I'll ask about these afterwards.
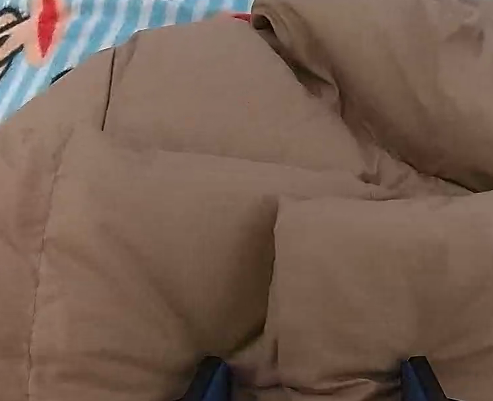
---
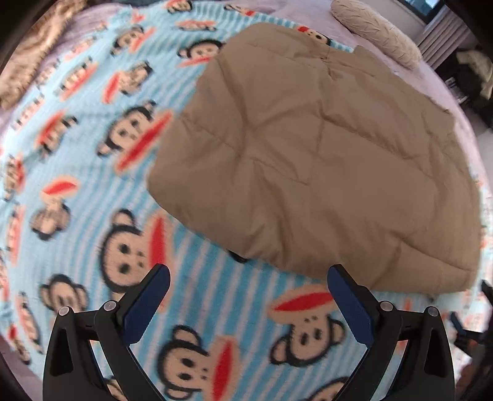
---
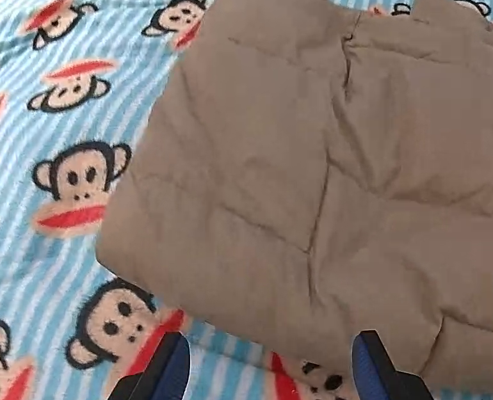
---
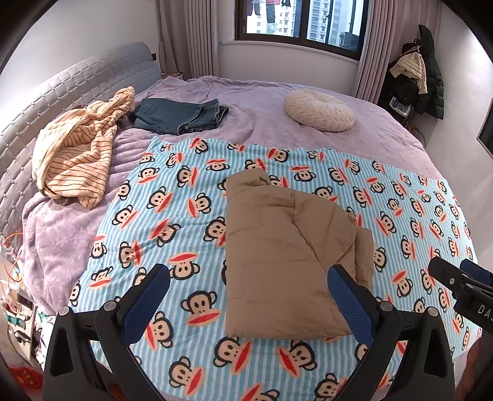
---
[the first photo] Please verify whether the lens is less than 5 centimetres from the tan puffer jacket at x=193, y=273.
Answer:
No
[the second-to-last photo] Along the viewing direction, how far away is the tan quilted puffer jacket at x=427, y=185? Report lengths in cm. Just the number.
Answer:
20.8
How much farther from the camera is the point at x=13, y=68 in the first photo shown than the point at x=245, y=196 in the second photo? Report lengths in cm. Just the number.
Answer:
6.6
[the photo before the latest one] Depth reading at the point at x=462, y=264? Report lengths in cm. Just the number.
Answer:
18.0
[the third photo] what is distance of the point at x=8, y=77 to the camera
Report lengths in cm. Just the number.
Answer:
32.1
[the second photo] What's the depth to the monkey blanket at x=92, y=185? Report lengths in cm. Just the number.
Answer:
13.2
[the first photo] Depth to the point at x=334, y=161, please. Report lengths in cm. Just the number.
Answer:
12.5
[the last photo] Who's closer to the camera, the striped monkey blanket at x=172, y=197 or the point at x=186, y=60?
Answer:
striped monkey blanket at x=172, y=197
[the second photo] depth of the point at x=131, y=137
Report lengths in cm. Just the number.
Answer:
14.6
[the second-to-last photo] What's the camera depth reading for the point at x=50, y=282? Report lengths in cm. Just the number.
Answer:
23.7
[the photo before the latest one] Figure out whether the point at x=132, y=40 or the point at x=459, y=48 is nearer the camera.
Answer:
point at x=459, y=48
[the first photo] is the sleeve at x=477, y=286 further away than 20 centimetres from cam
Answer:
No
